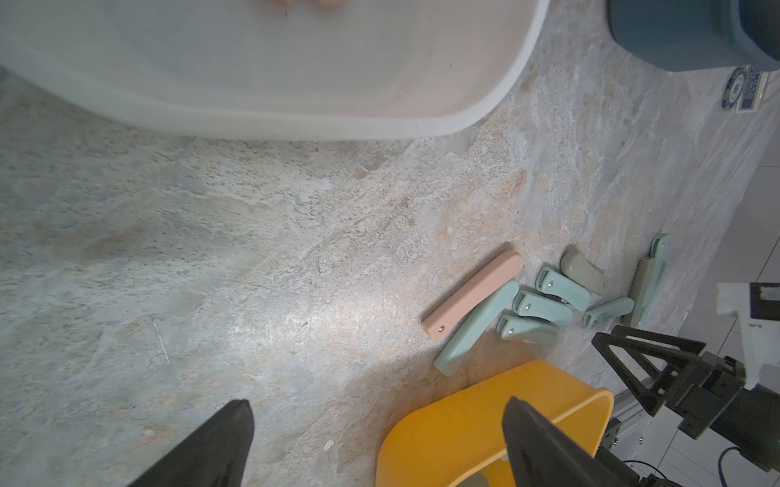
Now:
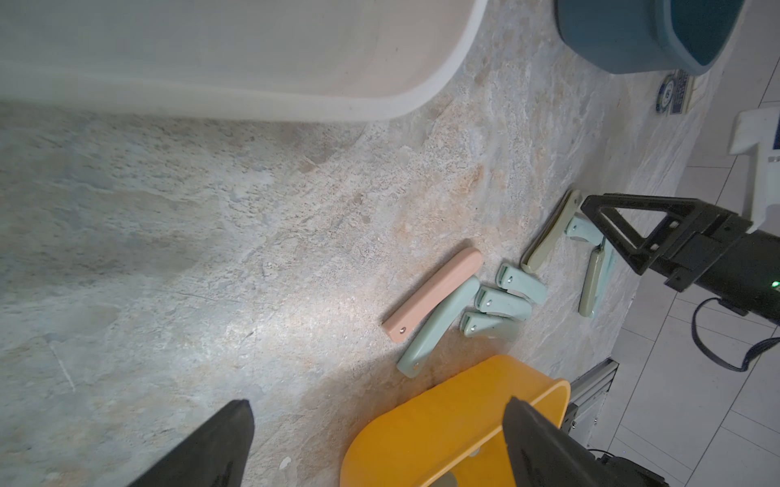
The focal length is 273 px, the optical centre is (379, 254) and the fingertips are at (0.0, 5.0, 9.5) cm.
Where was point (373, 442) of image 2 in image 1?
[407, 436]
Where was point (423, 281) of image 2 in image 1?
[462, 282]
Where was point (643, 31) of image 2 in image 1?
[707, 29]
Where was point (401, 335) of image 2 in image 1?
[439, 334]
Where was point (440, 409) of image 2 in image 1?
[474, 409]
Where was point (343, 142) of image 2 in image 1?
[394, 150]
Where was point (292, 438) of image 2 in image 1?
[336, 422]
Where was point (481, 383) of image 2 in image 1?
[516, 387]
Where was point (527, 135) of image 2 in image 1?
[573, 138]
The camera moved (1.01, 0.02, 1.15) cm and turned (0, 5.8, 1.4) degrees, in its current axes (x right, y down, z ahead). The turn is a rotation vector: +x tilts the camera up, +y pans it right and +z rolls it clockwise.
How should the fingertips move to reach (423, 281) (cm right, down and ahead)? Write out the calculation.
Match in image 1: (462, 282)
Lens distortion: small
Corrected for the turn = (462, 282) rotated by (0, -5.8, -1.4) degrees = (433, 280)
Parallax in x = 433 − 423 = 10 px
Pixels from centre = 433 − 379 = 54 px
Depth = (focal length × move right − pixels from centre × move ahead) / parallax = (273 × 1.01 − 54 × 1.15) / 10 = (275.73 − 62.1) / 10 = 213.63 / 10 = 21.4 cm
Right of the camera ≈ 3.4 cm
Down from the camera ≈ 1.9 cm
Offset = (right, down, depth) − fingertips = (3.4, 1.9, 21.4) − (0.0, 5.0, 9.5) = (3.4, -3.1, 11.9) cm
Between the fingers? no
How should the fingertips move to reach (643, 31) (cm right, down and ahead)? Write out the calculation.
Match in image 1: (707, 29)
Lens distortion: small
Corrected for the turn = (707, 29) rotated by (0, -5.8, -1.4) degrees = (642, 45)
Parallax in y = 45 − 31 = 14 px
Pixels from centre = 45 − 254 = -209 px
Depth = (focal length × move down − pixels from centre × move ahead) / parallax = (273 × 0.02 − (-209) × 1.15) / 14 = (5.46 − (-240.35)) / 14 = 245.81 / 14 = 17.6 cm
Right of the camera ≈ 17.0 cm
Down from the camera ≈ -13.6 cm
Offset = (right, down, depth) − fingertips = (17.0, -13.6, 17.6) − (0.0, 5.0, 9.5) = (17.0, -18.6, 8.1) cm
Between the fingers? no
